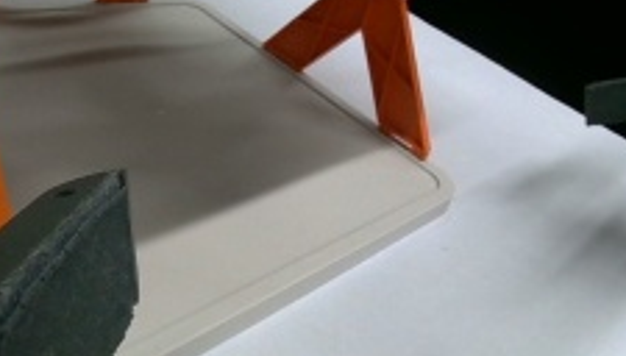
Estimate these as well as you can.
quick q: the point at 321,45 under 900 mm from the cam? yes
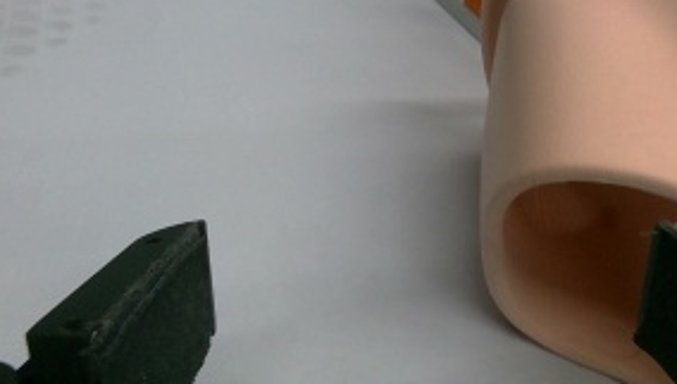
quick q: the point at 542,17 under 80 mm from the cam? no
